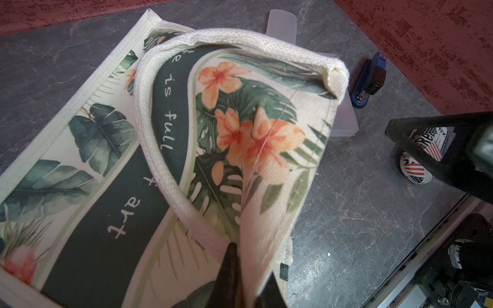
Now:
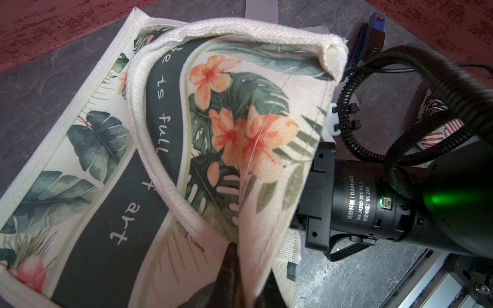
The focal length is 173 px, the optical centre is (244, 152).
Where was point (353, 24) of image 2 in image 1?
[359, 58]
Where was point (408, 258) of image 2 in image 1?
[386, 268]
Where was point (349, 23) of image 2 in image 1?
[355, 56]
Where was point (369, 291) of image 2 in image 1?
[352, 294]
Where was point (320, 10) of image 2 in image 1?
[332, 40]
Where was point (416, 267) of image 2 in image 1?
[392, 277]
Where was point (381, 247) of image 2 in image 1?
[365, 256]
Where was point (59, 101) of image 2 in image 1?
[74, 73]
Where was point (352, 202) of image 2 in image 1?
moved
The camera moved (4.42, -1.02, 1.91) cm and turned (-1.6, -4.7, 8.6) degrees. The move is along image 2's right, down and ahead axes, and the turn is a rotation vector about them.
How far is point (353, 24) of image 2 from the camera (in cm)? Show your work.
Match in image 1: (359, 58)
Lens distortion: small, but non-square pixels can throw off triangulation
Depth ≈ 41.0 cm
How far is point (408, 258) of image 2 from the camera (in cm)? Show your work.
Match in image 1: (386, 268)
Lens distortion: small, but non-square pixels can throw off triangulation
Depth ≈ 25.1 cm
